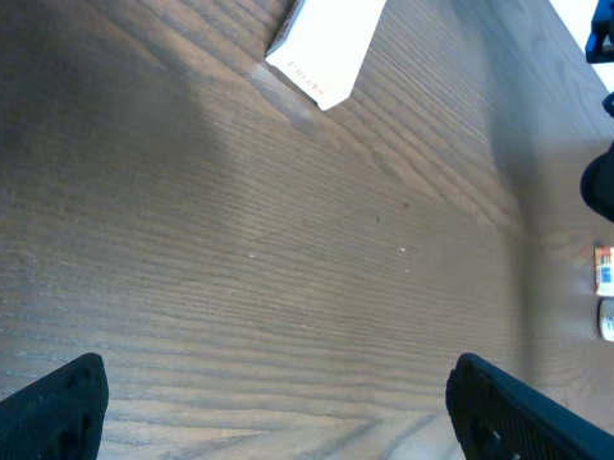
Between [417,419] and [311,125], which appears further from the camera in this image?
[417,419]

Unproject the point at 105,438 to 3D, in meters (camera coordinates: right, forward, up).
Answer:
(-0.089, 0.175, -0.092)

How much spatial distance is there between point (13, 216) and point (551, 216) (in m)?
0.601

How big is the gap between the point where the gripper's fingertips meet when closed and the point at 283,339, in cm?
15.5

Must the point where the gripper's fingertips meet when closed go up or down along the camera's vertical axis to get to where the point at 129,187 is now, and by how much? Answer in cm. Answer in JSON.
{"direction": "up", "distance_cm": 5.4}

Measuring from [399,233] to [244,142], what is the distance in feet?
0.507

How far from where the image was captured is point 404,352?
33.1 centimetres

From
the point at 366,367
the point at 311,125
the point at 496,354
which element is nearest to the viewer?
the point at 311,125

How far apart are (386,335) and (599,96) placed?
69.6 cm

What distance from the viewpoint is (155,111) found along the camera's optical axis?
0.646ft

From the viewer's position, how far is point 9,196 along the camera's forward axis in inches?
6.05

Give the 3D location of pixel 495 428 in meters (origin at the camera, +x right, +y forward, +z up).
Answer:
(0.035, 0.080, -0.037)

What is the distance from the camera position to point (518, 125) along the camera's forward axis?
50.2cm

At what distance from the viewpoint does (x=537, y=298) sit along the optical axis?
52.5 centimetres

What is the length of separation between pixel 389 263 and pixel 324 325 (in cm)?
8.0

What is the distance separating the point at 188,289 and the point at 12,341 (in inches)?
3.07

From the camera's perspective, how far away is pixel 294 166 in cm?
25.8

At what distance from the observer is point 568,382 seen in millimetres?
588

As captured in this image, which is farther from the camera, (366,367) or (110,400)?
(366,367)

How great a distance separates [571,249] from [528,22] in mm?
314

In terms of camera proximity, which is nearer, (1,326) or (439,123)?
(1,326)

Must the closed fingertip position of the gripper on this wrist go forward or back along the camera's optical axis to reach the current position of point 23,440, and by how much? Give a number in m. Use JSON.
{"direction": "back", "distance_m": 0.031}

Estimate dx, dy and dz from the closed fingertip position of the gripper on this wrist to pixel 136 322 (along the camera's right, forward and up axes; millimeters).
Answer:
(-71, 92, -9)

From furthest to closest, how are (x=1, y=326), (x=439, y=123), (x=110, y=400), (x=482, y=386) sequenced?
(x=439, y=123) > (x=110, y=400) > (x=1, y=326) > (x=482, y=386)

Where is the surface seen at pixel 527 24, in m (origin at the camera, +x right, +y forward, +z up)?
(0.274, 0.536, 0.257)

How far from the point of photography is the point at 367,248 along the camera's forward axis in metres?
0.304

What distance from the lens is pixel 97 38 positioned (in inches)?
7.04
